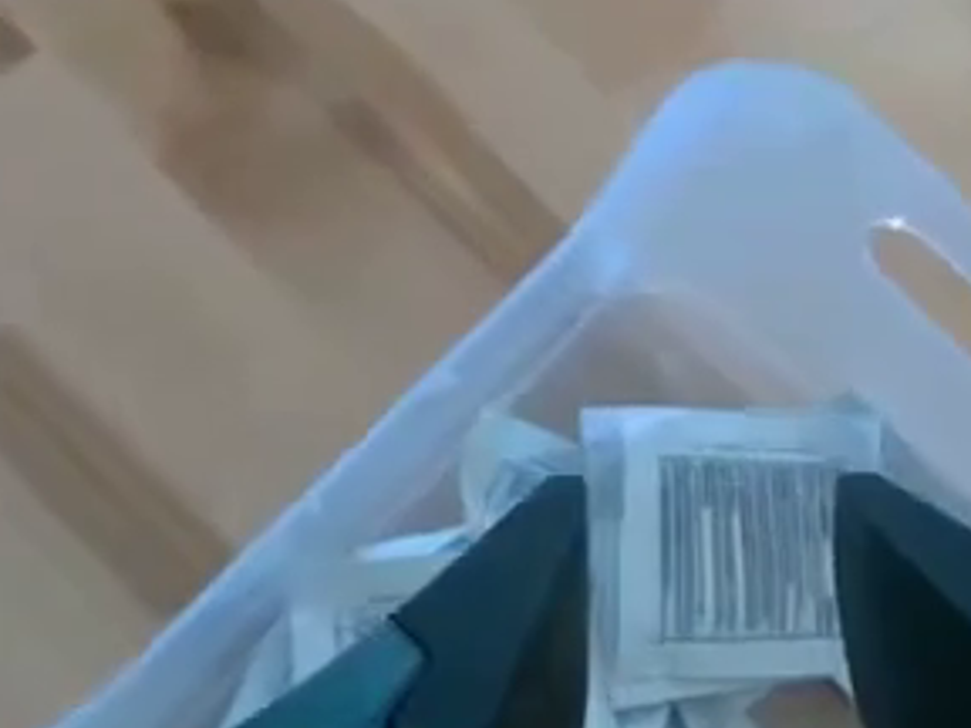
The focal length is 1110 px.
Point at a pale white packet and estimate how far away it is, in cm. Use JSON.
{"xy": [709, 527], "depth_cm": 21.4}
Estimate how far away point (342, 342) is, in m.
0.237
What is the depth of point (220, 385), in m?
0.230
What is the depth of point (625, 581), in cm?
20.8
